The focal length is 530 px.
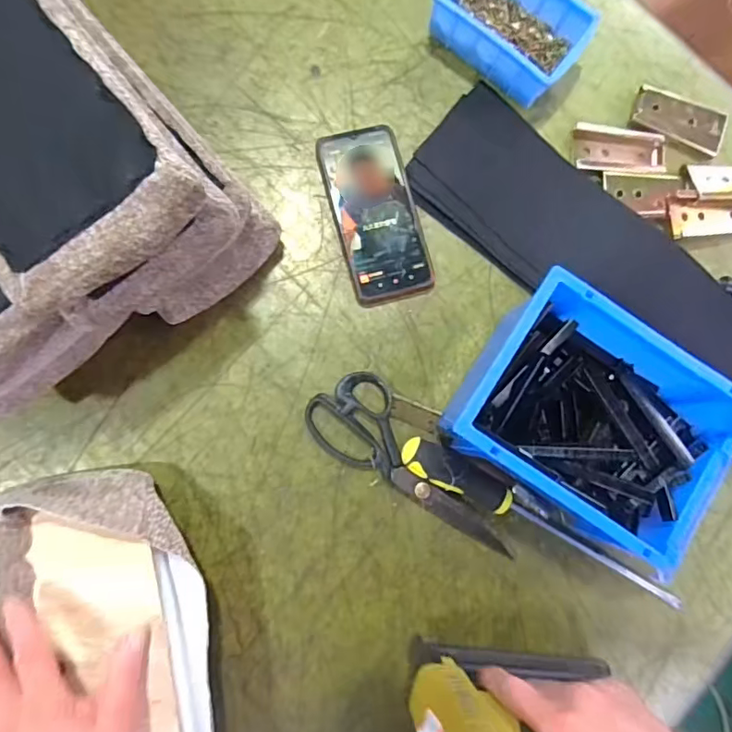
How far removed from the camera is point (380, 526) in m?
0.49

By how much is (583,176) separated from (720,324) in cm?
19.8

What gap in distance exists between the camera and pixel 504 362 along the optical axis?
0.40 m

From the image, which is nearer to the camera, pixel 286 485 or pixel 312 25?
pixel 286 485

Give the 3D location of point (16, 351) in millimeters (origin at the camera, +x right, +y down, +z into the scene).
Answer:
(-229, -9, 350)

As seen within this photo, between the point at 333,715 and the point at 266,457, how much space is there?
0.763 feet

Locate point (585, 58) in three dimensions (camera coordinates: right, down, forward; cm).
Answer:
(22.9, -32.1, 55.9)

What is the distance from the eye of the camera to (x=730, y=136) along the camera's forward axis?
0.56 meters

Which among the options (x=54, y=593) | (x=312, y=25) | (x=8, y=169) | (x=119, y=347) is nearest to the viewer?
(x=8, y=169)

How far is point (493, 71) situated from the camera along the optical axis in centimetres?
52.9

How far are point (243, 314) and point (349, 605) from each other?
28.2 centimetres

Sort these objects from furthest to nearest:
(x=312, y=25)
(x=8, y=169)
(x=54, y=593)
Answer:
(x=312, y=25) → (x=54, y=593) → (x=8, y=169)

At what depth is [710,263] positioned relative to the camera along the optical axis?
0.55 meters

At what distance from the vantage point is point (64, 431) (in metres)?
0.47

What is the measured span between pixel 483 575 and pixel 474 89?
1.555 ft

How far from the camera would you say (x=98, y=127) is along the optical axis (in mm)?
323

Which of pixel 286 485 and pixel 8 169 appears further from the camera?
pixel 286 485

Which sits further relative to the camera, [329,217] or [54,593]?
[329,217]

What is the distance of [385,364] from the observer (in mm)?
505

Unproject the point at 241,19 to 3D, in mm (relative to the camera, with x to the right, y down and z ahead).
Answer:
(-123, -343, 530)

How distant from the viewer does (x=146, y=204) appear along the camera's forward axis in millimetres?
319

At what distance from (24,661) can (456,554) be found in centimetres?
34.7

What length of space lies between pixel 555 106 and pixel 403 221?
0.21 m
